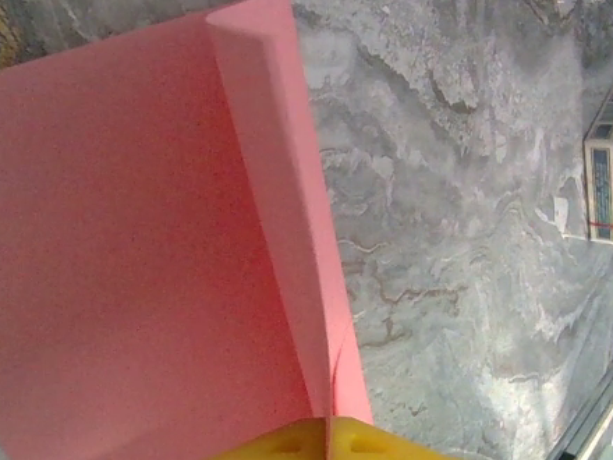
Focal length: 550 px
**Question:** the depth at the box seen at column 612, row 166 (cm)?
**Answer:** 33.3 cm.

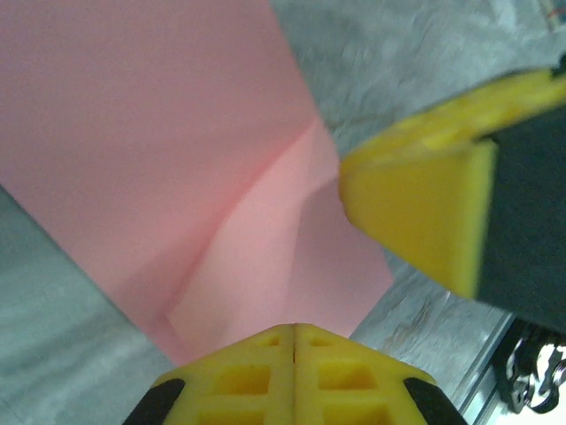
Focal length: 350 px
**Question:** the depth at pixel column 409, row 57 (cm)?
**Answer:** 17.0 cm.

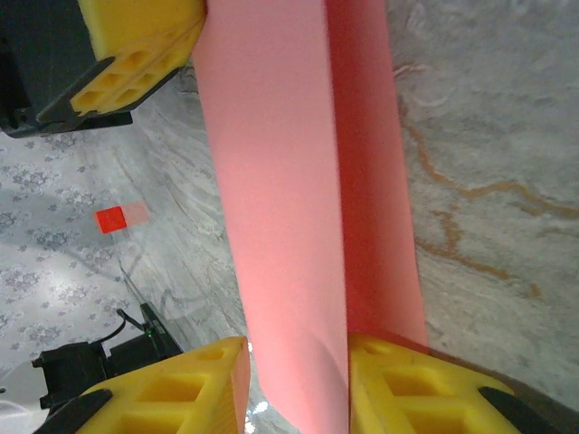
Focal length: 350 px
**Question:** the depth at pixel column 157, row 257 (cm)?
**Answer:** 35.0 cm.

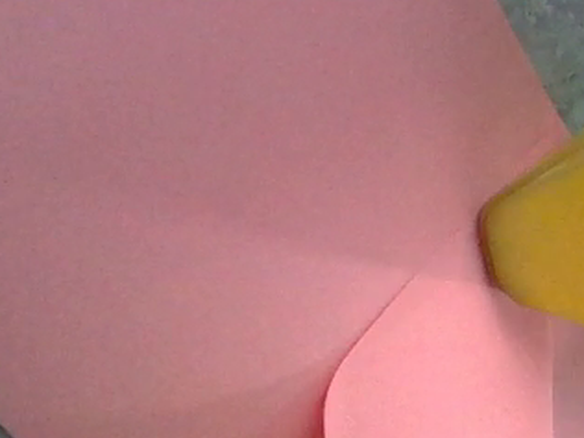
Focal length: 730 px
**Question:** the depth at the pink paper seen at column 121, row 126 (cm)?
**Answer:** 8.6 cm.

